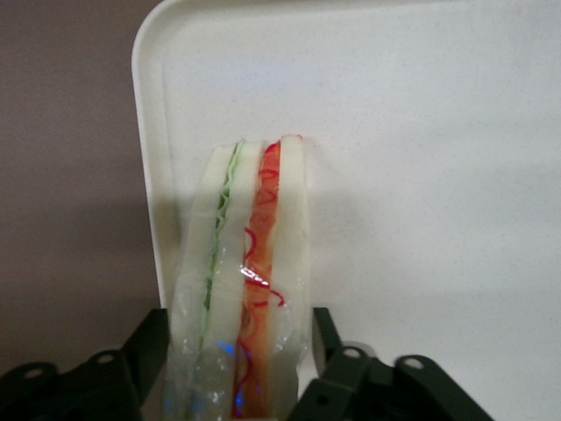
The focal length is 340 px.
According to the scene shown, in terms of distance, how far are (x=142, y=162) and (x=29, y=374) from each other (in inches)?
4.80

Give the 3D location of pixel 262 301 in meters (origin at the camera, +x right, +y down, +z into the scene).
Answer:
(-0.008, 0.033, 0.132)

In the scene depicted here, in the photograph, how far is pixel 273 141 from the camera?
7.19 inches

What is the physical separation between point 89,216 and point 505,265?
0.24 m

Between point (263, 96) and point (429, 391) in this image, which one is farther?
point (263, 96)

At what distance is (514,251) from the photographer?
0.18m

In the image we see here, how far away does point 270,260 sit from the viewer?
0.14 m

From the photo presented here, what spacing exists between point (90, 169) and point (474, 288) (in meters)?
0.23

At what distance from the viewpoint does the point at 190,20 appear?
6.95 inches

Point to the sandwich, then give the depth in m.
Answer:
(244, 290), 0.133 m

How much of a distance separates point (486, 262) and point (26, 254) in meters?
0.27

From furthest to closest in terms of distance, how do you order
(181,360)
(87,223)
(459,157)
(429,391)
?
(87,223) > (459,157) > (181,360) > (429,391)

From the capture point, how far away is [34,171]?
20.1 centimetres

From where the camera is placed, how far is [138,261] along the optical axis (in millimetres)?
206

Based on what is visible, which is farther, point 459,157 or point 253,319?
point 459,157

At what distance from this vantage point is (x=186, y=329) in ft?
0.42

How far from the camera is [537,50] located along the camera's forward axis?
165 mm

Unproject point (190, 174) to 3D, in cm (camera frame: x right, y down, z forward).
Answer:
(-5.2, -2.3, 19.0)
